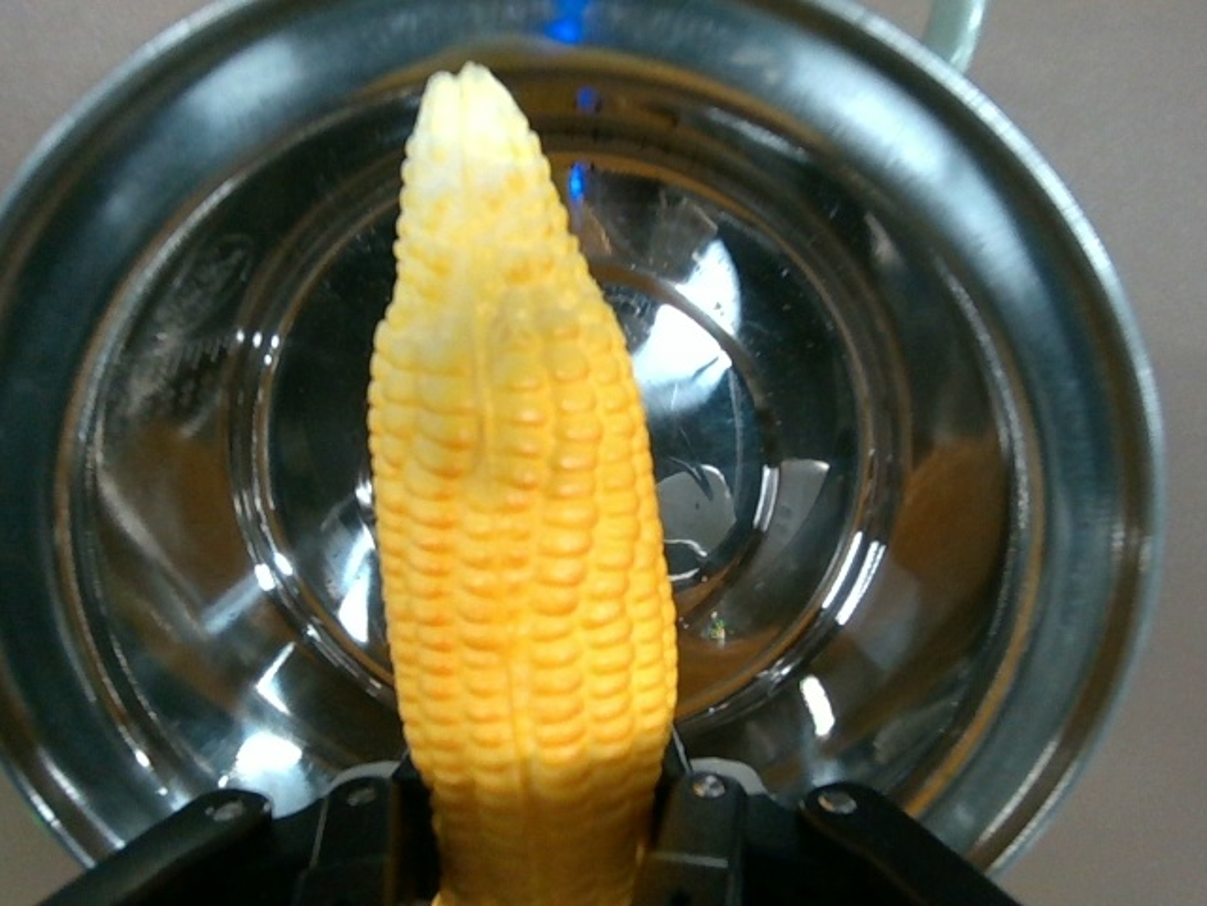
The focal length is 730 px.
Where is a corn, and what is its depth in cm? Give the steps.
Position in the image: (519, 548)
Endpoints: (377, 507), (651, 471)
Span in the image = sqrt((651 - 377)**2 + (507 - 471)**2) = 276 px
Actual span ~ 4.2 cm
Depth = focal length * actual span / span in the image = 730 * 4.2 / 276 = 11.1 cm
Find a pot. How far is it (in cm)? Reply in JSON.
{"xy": [1057, 378], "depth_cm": 13.8}
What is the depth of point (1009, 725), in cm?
16.2
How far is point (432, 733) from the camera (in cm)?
11.4
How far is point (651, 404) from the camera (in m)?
0.231
